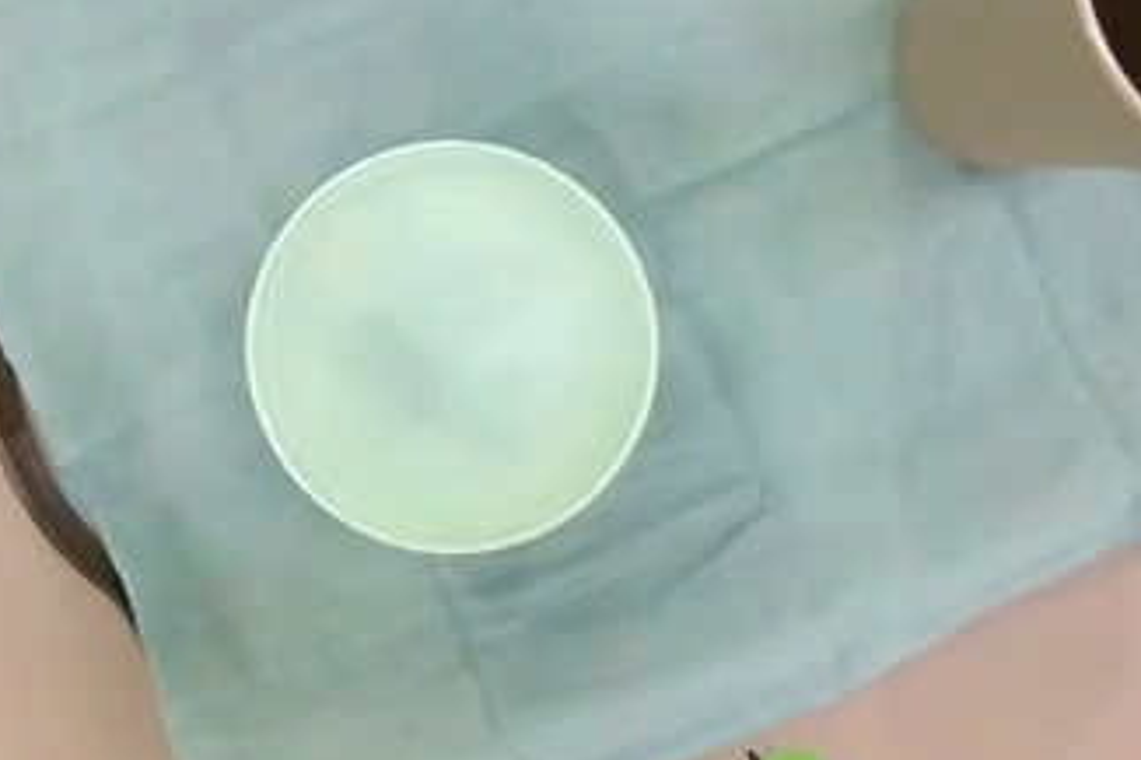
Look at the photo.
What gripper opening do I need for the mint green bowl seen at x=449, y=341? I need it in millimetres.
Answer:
I'd estimate 116 millimetres.
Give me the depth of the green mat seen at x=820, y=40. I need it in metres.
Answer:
Around 0.38 metres.
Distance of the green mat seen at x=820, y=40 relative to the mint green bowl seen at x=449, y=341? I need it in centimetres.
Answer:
Looks like 15 centimetres.
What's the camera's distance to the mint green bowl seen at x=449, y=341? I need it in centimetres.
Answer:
Looks like 39 centimetres.
